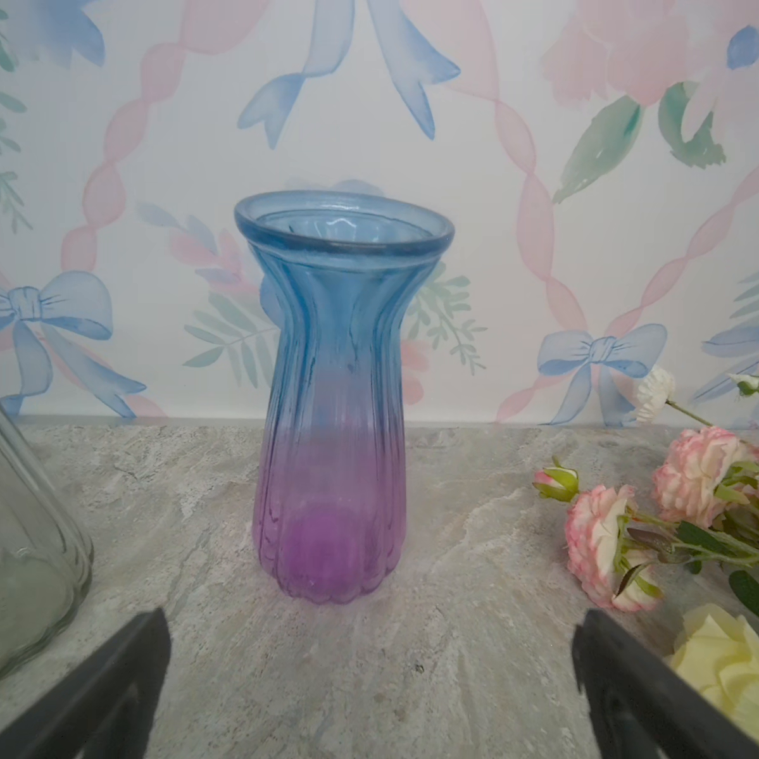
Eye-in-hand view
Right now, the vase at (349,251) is twelve centimetres from the gripper tips.
